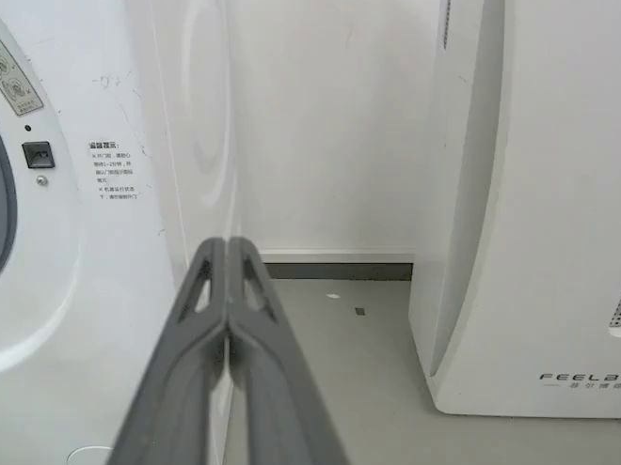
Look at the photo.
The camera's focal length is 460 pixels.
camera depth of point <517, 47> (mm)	453
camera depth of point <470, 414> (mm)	729
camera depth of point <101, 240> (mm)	352
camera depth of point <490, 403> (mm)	698
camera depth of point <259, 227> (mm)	940
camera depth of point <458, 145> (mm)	558
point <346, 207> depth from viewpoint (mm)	916
